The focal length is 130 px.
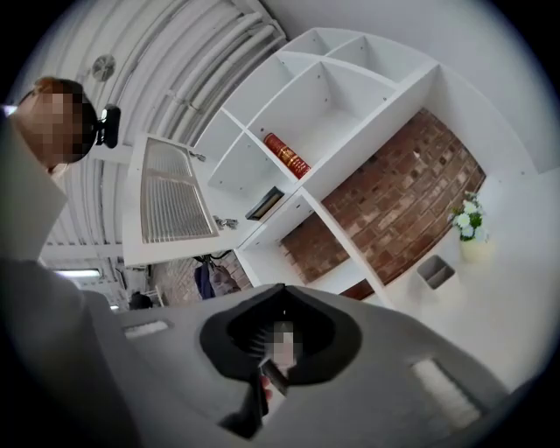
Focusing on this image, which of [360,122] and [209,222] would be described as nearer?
[209,222]

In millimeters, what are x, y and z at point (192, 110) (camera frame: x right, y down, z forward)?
(-798, -988, 837)

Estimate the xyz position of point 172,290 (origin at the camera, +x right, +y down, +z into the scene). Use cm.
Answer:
(-166.9, 105.0, 153.8)

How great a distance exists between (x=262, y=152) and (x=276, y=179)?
148mm

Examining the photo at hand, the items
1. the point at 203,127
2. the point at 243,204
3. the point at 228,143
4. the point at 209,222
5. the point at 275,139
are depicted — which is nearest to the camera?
the point at 209,222

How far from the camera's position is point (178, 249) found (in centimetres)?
27.4

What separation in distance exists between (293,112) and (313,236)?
57.0 cm

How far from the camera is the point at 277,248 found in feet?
1.97

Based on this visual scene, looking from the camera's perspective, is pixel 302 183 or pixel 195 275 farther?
pixel 195 275

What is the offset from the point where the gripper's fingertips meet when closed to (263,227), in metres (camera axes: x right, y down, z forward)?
(-0.047, -0.036, 0.277)

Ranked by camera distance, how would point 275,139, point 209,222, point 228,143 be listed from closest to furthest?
point 209,222 → point 275,139 → point 228,143

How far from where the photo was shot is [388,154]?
46.6 centimetres

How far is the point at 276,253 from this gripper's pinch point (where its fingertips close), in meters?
0.47

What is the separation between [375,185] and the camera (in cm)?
50.0

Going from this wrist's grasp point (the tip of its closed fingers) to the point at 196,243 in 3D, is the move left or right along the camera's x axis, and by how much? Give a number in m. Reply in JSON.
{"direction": "left", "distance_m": 0.230}

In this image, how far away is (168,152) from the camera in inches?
17.98

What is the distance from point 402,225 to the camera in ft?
1.46

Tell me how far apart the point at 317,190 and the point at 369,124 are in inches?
9.66

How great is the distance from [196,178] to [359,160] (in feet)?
2.17

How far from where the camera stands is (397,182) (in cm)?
45.4

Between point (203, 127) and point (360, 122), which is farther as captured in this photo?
point (203, 127)

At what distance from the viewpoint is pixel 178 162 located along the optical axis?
0.47m

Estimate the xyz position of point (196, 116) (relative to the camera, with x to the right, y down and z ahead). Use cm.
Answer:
(-80.6, -98.1, 91.6)

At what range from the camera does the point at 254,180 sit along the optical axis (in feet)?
2.28

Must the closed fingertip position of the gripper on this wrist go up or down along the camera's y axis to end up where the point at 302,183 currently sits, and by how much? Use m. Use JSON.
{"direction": "up", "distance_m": 0.151}

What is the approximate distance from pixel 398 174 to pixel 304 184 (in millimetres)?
475

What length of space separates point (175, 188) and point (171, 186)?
0.046 feet
